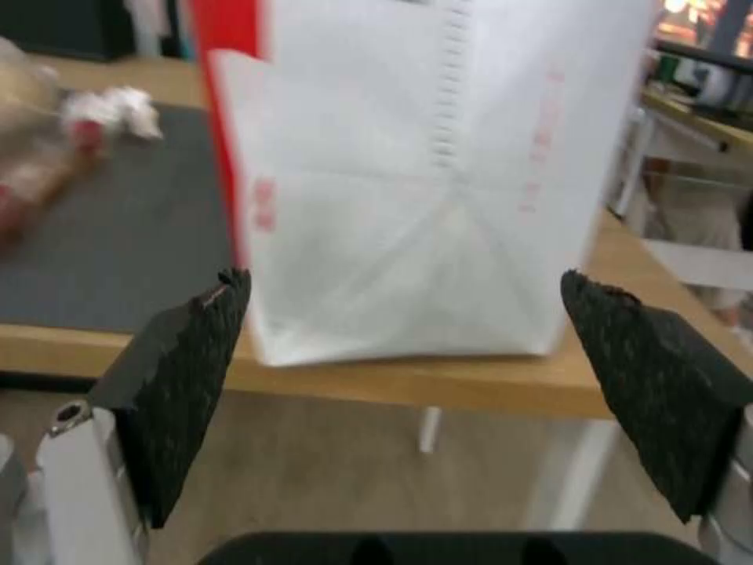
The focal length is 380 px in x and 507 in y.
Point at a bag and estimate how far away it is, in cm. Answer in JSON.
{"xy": [422, 146], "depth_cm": 19.8}
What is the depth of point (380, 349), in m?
0.248
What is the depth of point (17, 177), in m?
0.327
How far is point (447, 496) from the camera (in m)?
1.077
